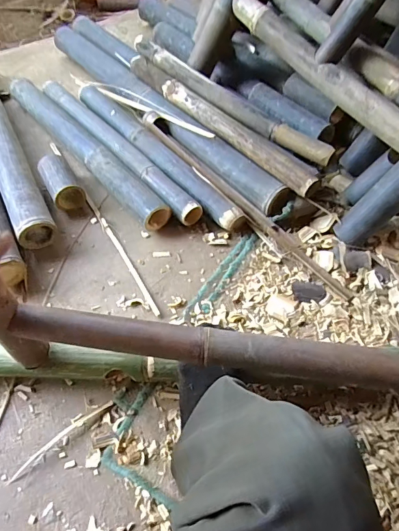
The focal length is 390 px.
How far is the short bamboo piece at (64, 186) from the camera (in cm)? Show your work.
Endpoints: (45, 155), (76, 210)
Actual size: about 15.2 cm
Size in pixels = sqrt((76 - 45)^2 + (210 - 155)^2) = 63 px
Distance from the camera = focal length * actual size / size in pixels = 390 * 15.2 / 63 = 94.1 cm
